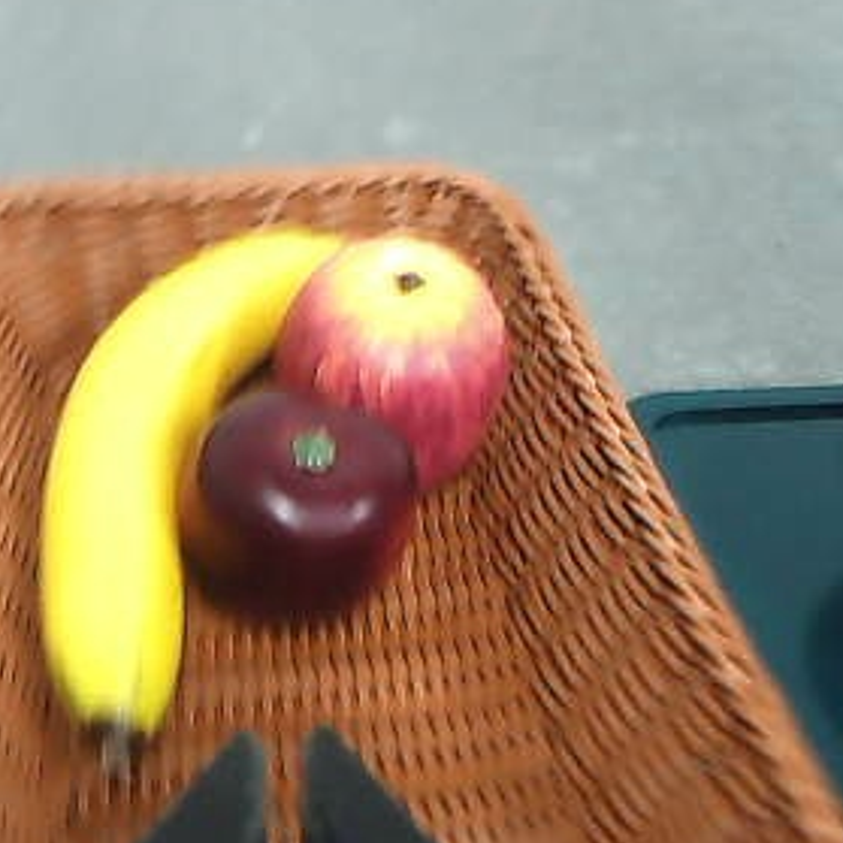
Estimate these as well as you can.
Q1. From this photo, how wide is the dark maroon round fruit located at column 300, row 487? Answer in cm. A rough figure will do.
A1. Approximately 6 cm.

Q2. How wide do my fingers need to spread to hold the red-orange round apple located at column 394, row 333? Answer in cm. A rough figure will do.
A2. 7 cm or so.

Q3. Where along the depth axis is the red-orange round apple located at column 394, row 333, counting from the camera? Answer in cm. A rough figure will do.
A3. It's roughly 38 cm from the lens.

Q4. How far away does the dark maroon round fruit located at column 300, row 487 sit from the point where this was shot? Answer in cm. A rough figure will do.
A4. Approximately 34 cm.

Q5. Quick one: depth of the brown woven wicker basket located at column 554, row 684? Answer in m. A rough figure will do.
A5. It's roughly 0.36 m from the lens.

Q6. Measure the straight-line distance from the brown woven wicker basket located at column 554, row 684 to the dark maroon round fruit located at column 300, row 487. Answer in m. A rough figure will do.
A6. It's about 0.09 m.

